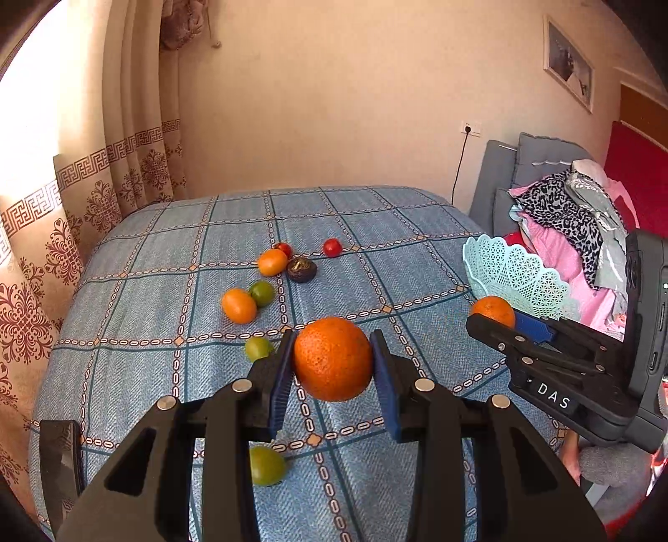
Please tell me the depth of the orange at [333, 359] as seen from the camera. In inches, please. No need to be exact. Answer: 4 inches
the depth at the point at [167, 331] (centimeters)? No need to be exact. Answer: 25 centimeters
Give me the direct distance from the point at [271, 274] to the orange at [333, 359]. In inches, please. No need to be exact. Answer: 10 inches
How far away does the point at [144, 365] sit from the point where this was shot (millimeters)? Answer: 212 millimeters
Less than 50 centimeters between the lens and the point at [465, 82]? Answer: nope
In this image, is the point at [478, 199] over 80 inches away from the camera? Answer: nope
